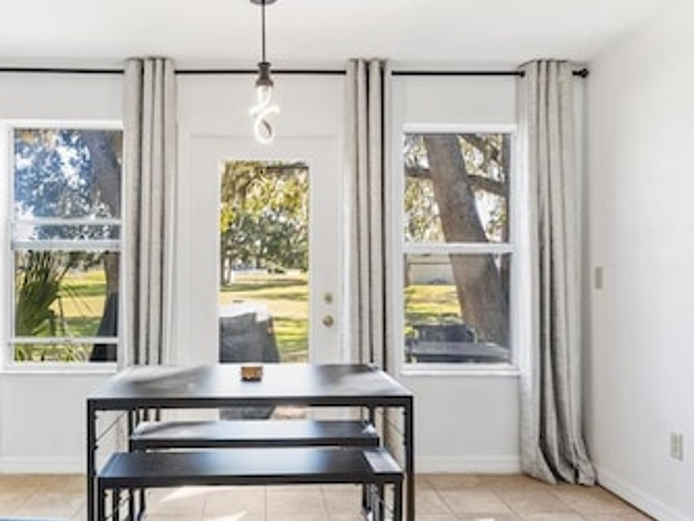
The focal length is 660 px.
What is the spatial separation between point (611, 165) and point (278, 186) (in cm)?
191

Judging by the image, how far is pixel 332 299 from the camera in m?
4.07

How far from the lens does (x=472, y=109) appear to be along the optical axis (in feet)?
13.6

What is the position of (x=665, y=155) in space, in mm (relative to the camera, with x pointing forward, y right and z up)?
(3460, 1542, 513)

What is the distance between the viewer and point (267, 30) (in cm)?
341

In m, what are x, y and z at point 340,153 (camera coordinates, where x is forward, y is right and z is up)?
(4.03, -0.06, 0.65)

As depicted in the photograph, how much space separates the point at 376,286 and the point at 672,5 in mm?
2005

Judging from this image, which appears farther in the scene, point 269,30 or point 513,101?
point 513,101

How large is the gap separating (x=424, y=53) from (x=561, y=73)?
84 centimetres

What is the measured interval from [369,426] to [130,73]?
2.41 metres

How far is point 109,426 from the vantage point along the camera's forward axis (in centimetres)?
368

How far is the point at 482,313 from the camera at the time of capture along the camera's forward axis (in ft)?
13.9

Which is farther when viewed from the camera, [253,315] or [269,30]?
[253,315]

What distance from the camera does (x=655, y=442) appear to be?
3516 mm

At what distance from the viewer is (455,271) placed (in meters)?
4.24

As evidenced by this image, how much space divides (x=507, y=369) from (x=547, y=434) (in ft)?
1.42

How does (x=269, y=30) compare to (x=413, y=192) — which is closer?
(x=269, y=30)

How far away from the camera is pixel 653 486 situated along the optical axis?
351cm

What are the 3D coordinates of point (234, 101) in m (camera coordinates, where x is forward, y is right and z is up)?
(3.94, -0.69, 0.96)

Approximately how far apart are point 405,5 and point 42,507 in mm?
3097

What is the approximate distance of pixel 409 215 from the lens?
4178mm
